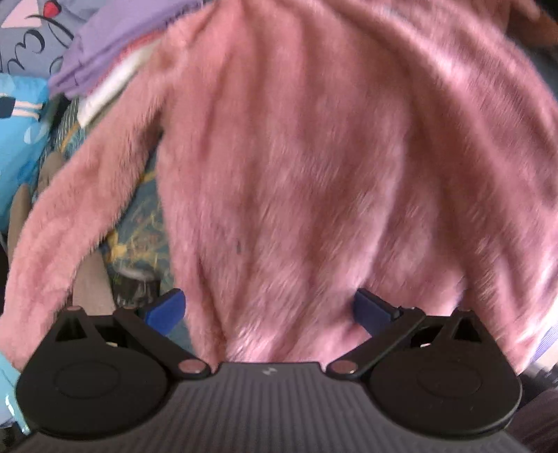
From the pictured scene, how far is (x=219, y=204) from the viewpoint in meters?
0.178

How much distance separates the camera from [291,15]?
0.657ft

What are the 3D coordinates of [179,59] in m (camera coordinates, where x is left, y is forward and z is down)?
(0.097, 0.221, -0.180)

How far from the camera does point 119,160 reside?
211mm

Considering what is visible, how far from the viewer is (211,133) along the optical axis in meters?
0.196

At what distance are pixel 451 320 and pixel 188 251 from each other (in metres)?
0.165

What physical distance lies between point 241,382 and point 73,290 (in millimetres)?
260

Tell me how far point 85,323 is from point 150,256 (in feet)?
0.547

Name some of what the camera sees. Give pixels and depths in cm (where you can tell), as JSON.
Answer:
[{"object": "patterned cover", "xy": [140, 223], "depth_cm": 23.8}, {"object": "fluffy pink sweater", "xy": [296, 167]}]

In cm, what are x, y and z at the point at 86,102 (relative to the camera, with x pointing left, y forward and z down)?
(28.7, 29.1, -19.7)

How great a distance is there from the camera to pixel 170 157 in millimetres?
195

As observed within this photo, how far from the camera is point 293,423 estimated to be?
0.041 m

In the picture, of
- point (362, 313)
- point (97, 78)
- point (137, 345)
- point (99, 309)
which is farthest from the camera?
point (97, 78)

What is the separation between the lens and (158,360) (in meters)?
0.061

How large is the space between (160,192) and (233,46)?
0.544 ft

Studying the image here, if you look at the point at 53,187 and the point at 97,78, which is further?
the point at 97,78

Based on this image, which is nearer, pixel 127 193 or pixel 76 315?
pixel 76 315

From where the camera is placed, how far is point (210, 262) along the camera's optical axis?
171mm
